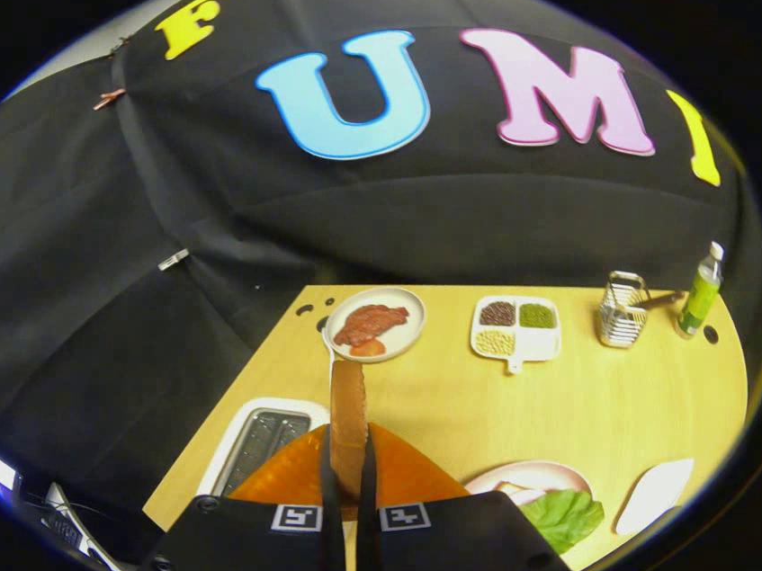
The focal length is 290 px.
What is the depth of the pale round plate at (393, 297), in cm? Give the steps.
Actual span ≈ 21.1 cm
Edge pixels: (324, 340), (424, 310)
Span in pixels = √((424 - 324)² + (340 - 310)²) = 104 px
Depth = focal length × actual span / span in pixels = 290 × 21.1 / 104 = 58.8 cm
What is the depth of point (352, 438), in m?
0.11
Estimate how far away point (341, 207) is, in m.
0.62
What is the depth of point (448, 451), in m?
0.34
